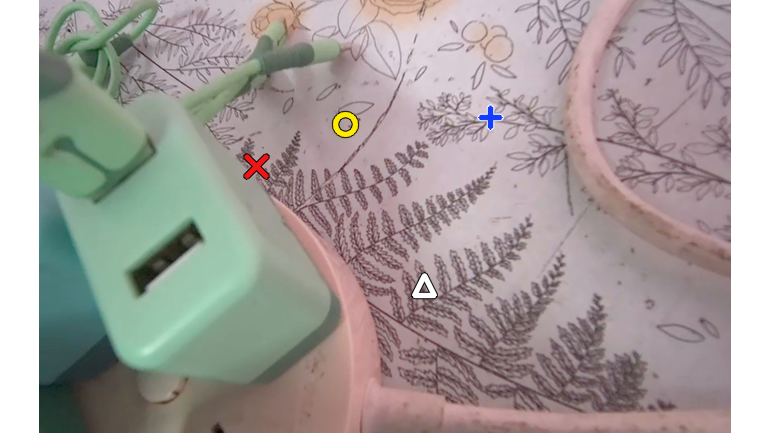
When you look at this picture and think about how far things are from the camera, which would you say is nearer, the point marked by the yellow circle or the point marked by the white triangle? The point marked by the white triangle.
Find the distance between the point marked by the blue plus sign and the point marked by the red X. ~81 mm.
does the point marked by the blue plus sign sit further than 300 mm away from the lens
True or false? False.
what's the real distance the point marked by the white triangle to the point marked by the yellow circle ~60 mm.
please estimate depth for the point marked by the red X ~151 mm.
